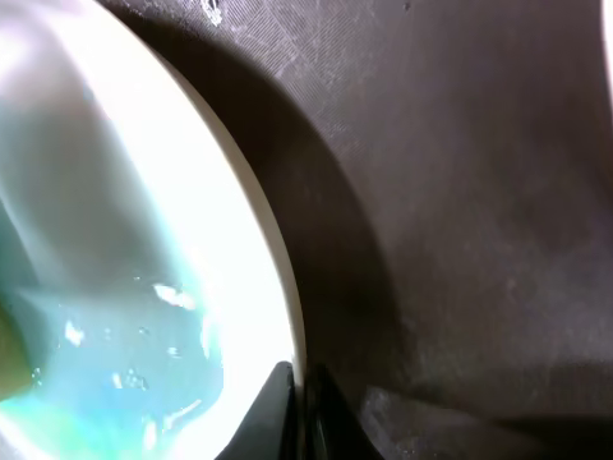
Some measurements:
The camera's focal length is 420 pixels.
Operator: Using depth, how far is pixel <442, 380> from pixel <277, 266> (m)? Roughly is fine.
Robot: about 0.05 meters
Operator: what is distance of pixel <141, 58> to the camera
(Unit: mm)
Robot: about 94 millimeters
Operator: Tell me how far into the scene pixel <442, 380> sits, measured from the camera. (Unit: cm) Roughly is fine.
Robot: about 9 centimeters
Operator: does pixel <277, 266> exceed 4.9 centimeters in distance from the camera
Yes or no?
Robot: yes
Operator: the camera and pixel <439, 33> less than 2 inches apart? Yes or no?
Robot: no
